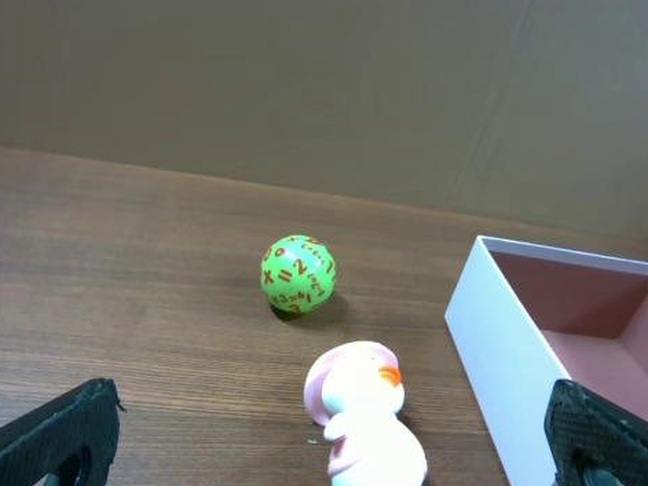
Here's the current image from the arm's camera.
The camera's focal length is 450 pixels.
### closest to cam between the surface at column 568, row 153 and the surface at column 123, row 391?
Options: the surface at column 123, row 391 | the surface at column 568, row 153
the surface at column 123, row 391

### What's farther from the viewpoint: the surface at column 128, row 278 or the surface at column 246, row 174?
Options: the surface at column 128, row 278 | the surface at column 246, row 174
the surface at column 246, row 174

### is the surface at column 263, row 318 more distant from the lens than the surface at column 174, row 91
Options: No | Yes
No

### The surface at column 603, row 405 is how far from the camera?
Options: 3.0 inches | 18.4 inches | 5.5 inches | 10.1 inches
3.0 inches

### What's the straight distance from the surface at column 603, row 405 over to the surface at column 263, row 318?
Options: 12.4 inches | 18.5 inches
12.4 inches

